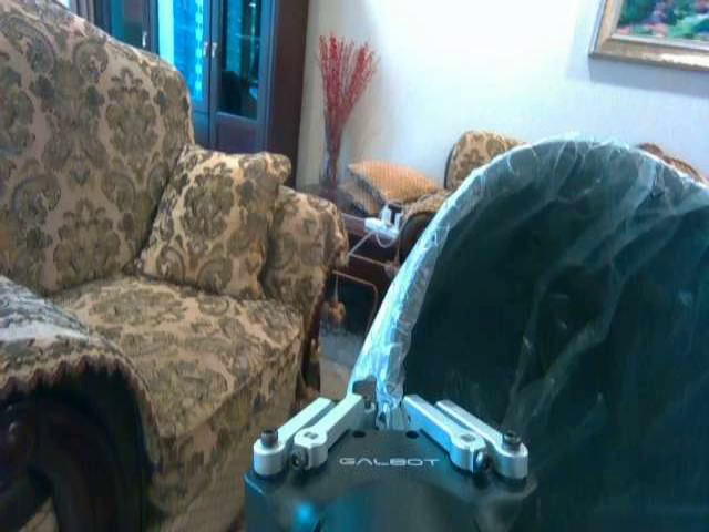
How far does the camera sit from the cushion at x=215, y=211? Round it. roughly 112 cm
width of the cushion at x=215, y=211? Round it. roughly 37 cm
